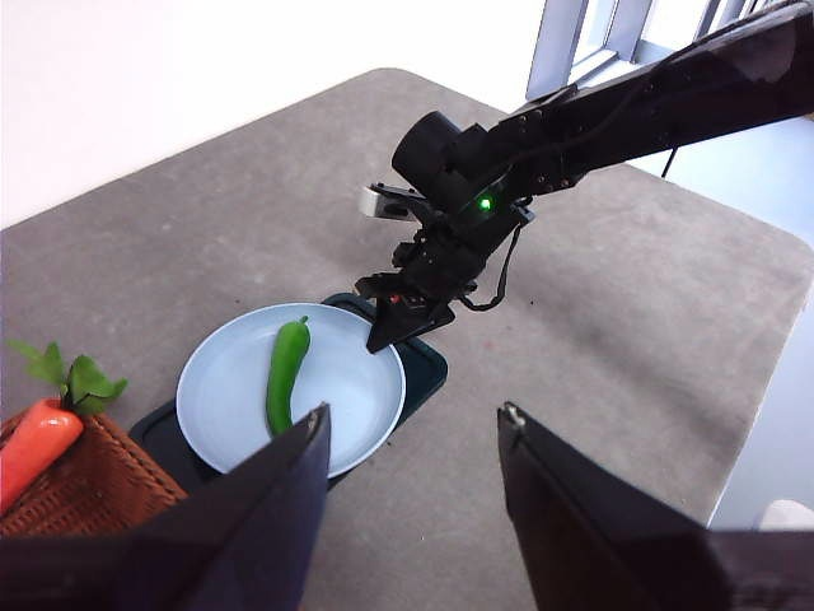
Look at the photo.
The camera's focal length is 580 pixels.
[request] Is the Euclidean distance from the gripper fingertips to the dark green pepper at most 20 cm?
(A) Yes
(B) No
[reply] (B)
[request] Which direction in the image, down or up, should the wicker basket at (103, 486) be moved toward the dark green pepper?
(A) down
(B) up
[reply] (B)
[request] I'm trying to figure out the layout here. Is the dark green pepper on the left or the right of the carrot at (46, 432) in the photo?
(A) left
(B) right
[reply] (B)
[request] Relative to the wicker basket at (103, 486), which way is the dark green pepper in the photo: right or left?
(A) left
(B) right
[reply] (B)
